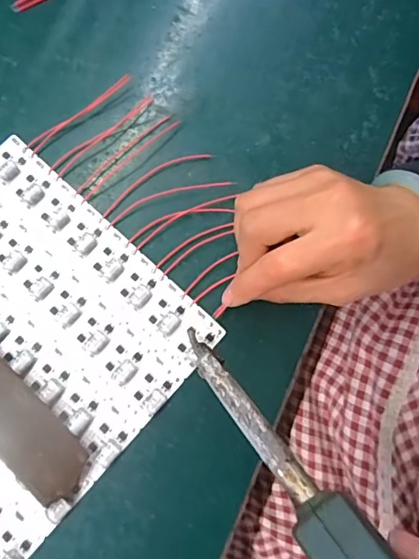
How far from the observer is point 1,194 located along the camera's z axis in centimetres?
30.6

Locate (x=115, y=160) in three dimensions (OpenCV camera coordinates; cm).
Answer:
(-6.8, -8.7, 32.2)

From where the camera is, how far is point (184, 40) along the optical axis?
343 millimetres

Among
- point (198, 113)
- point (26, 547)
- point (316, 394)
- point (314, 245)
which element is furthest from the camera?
point (316, 394)

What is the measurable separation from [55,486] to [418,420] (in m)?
0.23

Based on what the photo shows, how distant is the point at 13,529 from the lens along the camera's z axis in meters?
0.28

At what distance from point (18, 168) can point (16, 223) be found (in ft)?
0.13

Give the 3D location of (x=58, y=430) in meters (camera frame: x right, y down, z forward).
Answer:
(-0.089, 0.085, 0.274)

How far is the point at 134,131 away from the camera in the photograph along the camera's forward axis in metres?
0.33

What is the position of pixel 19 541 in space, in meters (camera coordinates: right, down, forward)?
(-0.112, 0.149, 0.278)

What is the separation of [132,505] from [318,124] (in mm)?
282

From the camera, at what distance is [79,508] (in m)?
0.28

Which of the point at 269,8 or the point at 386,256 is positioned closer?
the point at 386,256

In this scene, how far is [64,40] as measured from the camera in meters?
0.33

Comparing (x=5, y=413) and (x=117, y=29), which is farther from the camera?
(x=117, y=29)

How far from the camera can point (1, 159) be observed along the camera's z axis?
1.011ft

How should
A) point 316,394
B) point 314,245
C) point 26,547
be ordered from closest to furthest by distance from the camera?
point 314,245, point 26,547, point 316,394

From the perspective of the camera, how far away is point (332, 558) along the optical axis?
7.96 inches

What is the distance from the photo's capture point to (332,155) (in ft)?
1.11

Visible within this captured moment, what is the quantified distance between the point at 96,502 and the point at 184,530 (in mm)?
54

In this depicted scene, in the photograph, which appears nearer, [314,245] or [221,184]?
[314,245]

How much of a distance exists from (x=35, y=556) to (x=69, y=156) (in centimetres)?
24.9

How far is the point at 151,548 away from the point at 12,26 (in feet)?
1.23
